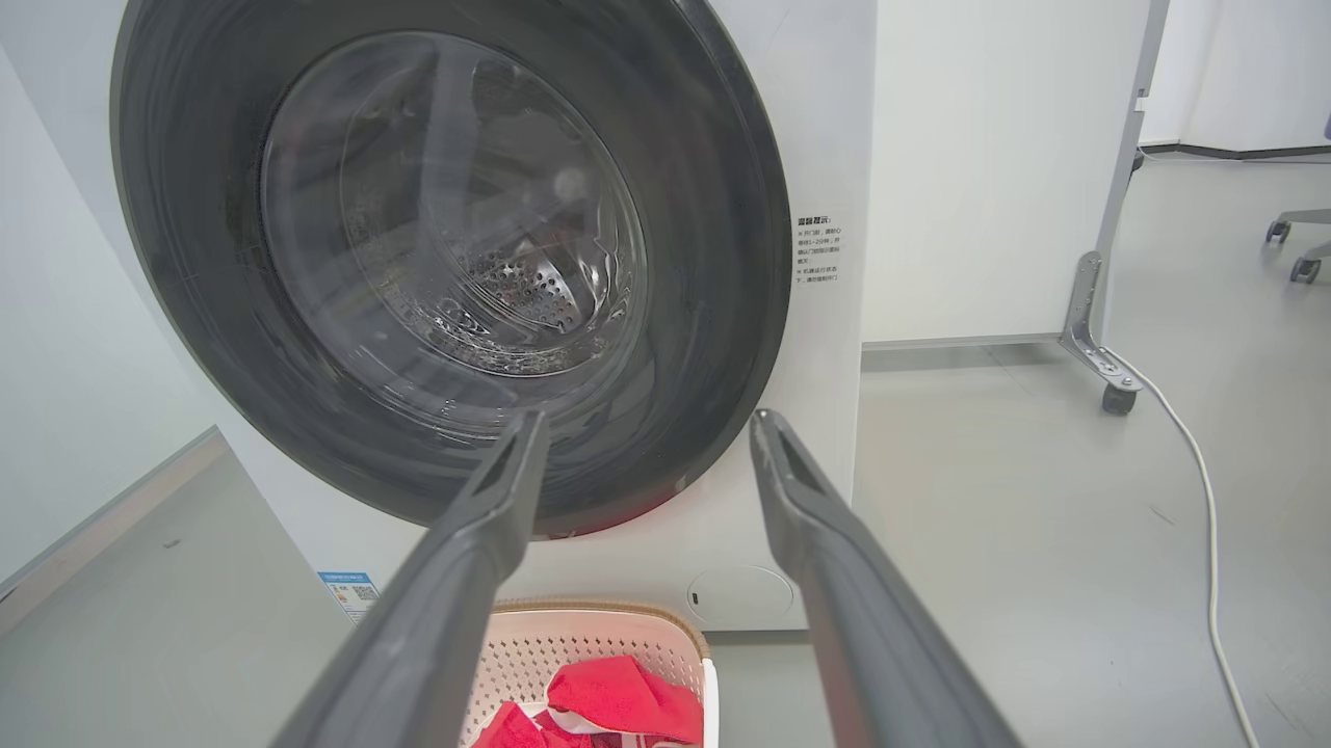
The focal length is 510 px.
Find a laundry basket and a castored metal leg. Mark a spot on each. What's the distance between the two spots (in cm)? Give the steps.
Laundry basket: pixel (552, 632), depth ≈ 50.2 cm
Castored metal leg: pixel (1078, 341), depth ≈ 95.1 cm
Difference in the image plane ≈ 96.7 cm
Depth difference = 95.1 - 50.2 = 44.9 cm
Straight-line distance = sqrt(difference in the image plane^2 + depth difference^2) = sqrt(96.7^2 + 44.9^2) = 106.6 cm
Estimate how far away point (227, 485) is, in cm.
107.5
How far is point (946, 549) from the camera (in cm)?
66.5
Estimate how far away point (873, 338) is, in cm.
99.9
